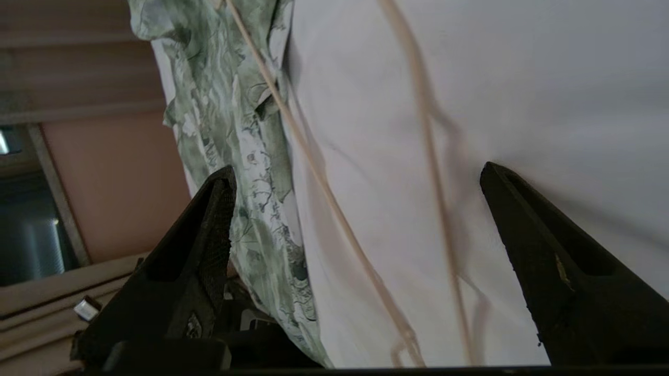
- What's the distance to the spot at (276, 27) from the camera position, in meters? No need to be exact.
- It's roughly 0.20 m from the lens.
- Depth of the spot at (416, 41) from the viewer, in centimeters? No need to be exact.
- Maybe 12 cm.
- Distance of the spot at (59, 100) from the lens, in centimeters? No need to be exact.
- The spot at (59, 100) sits about 137 cm away.
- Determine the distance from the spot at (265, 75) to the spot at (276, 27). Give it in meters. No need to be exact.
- I get 0.04 m.
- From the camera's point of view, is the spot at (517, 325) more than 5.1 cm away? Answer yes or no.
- yes
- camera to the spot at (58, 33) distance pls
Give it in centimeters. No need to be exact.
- 133 cm.
